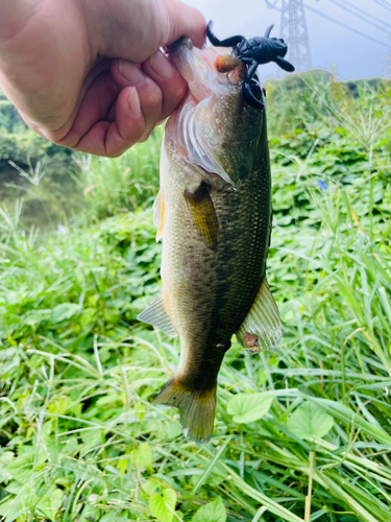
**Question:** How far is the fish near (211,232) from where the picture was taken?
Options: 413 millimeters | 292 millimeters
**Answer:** 292 millimeters

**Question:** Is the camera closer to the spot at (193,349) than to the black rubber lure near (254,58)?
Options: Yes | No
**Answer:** No

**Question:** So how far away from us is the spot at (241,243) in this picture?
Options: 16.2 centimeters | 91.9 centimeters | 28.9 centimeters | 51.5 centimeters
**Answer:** 28.9 centimeters

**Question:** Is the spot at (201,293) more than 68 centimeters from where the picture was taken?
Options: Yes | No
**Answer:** No

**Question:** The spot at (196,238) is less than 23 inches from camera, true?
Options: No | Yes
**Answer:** Yes

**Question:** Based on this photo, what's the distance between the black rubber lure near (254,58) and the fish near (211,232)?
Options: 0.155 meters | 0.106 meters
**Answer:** 0.106 meters

